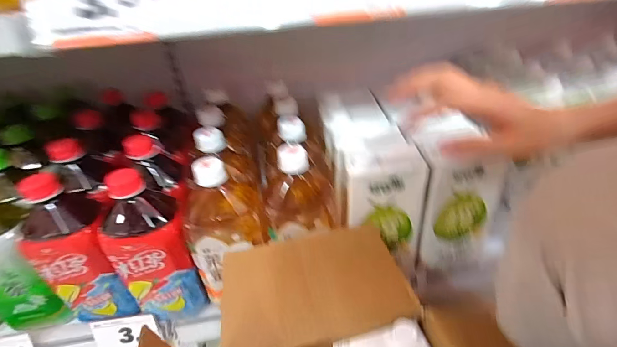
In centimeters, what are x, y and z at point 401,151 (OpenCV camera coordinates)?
(11.5, -2.7, 40.0)

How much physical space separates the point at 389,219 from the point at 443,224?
0.253ft

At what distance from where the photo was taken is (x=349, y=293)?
1.153ft

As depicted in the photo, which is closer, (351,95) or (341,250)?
(341,250)

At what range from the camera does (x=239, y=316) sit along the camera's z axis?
1.072ft

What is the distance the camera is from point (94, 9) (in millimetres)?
269

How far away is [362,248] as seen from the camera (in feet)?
1.24

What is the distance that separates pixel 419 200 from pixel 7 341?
0.54 metres

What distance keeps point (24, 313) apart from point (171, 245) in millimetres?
229

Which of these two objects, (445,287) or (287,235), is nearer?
(287,235)

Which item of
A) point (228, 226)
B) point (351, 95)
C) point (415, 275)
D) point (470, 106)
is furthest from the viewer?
point (351, 95)

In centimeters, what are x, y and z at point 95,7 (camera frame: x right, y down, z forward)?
(-17.1, -13.4, 26.9)

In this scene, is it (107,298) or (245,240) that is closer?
(245,240)

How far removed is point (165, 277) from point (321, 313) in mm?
193

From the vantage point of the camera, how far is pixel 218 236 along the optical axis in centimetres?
37.1

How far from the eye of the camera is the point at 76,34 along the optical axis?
271 millimetres

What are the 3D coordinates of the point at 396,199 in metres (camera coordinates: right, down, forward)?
(0.106, 0.032, 0.391)

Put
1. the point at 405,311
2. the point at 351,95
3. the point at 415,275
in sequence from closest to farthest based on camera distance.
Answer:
the point at 405,311 < the point at 415,275 < the point at 351,95

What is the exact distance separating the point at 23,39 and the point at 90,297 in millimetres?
302

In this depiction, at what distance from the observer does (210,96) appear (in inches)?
21.06

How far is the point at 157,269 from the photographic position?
385mm

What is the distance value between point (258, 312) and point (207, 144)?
20.9 centimetres

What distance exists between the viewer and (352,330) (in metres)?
0.33
